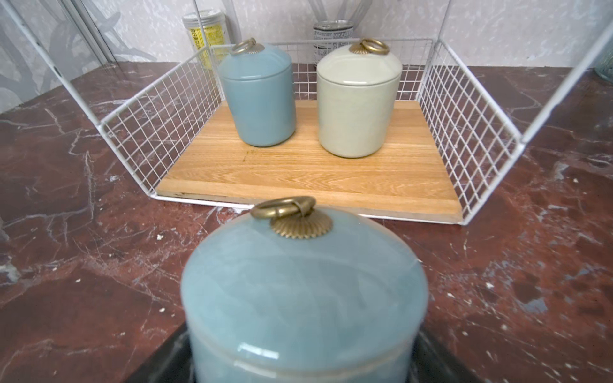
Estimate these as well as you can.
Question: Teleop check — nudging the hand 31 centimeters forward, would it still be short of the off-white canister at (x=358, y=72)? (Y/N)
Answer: N.

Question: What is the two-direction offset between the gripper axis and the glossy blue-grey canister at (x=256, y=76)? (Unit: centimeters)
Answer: 4.2 centimeters left and 8.9 centimeters up.

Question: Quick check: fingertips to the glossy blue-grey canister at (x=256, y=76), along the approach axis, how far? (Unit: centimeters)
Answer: 16.1 centimeters.

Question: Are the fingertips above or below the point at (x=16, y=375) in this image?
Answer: Above.

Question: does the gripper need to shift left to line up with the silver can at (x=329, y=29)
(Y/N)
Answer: N.

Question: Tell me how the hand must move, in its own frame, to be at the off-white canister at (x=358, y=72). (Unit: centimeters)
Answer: 4.7 centimeters right, 9.2 centimeters up and 13.7 centimeters forward.

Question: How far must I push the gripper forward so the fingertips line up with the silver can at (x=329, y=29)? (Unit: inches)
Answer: 15.7 inches.

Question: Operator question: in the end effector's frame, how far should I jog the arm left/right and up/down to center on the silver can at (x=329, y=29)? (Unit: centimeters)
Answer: 4.9 centimeters right and 16.0 centimeters up.

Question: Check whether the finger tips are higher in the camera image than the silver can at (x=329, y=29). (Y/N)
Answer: N.

